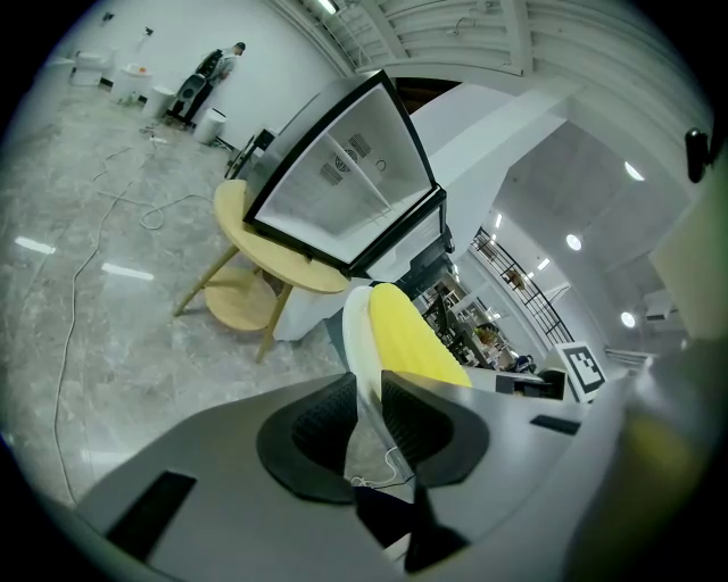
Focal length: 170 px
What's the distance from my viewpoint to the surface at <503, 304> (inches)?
196.4 inches

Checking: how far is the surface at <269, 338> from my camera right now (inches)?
30.2 inches

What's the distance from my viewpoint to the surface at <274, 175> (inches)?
12.0 inches

